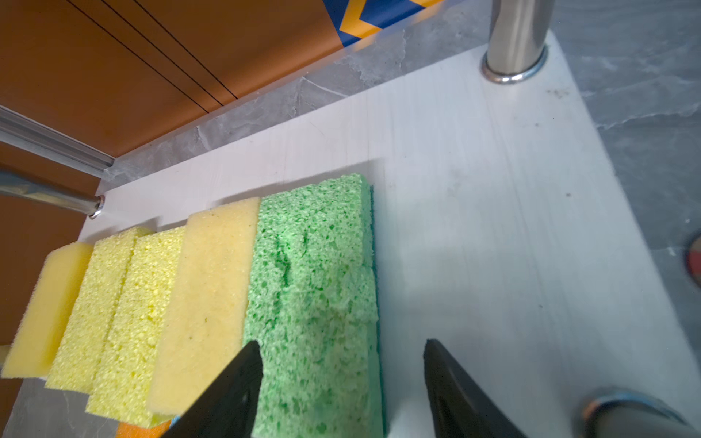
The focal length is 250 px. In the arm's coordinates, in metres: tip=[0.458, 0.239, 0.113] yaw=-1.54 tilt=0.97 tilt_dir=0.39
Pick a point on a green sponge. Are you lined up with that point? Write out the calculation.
Green sponge: pixel (312, 302)
Going straight down, the gripper lands at: (354, 349)
Offset right in the image ≈ -0.021 m
Offset up in the image ≈ 0.019 m
Image right, in the arm's axes = (cos(yaw), sin(yaw)) = (cos(-1.54), sin(-1.54)) = (0.031, -1.000)
Image up, in the arm's axes = (-sin(yaw), cos(yaw)) = (1.000, 0.031)
Move = offset right * image right + offset up * image up = -0.021 * (0.031, -1.000) + 0.019 * (1.000, 0.031) = (0.018, 0.022) m
New position = tip + move = (0.458, 0.239) + (0.018, 0.022) = (0.476, 0.261) m
Length of the move = sqrt(0.018^2 + 0.022^2) = 0.028 m
Lined up (within 0.02 m)? 0.028 >= 0.02, so no
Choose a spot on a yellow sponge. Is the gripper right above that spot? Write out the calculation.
Yellow sponge: pixel (71, 373)
Going straight down, the gripper lands at: (354, 349)
Offset right in the image ≈ -0.250 m
Offset up in the image ≈ -0.024 m
Image right, in the arm's axes = (cos(yaw), sin(yaw)) = (cos(-1.54), sin(-1.54)) = (0.031, -1.000)
Image up, in the arm's axes = (-sin(yaw), cos(yaw)) = (1.000, 0.031)
Move = offset right * image right + offset up * image up = -0.250 * (0.031, -1.000) + (-0.024) * (1.000, 0.031) = (-0.032, 0.249) m
New position = tip + move = (0.458, 0.239) + (-0.032, 0.249) = (0.426, 0.488) m
Length of the move = sqrt((-0.032)^2 + 0.249^2) = 0.251 m
Lined up (within 0.02 m)? 0.251 >= 0.02, so no
